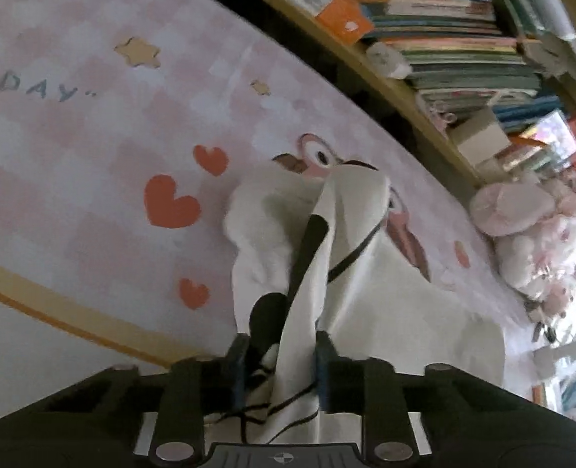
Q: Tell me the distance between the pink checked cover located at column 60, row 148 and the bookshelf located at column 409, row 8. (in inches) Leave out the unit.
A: 17.2
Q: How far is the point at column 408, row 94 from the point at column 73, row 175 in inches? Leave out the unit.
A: 16.7
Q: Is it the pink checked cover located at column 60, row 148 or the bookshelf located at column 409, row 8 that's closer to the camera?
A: pink checked cover
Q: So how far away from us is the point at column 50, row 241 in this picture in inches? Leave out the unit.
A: 5.6
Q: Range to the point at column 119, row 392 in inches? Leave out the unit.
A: 2.9
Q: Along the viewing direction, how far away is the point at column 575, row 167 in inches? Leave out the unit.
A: 19.9
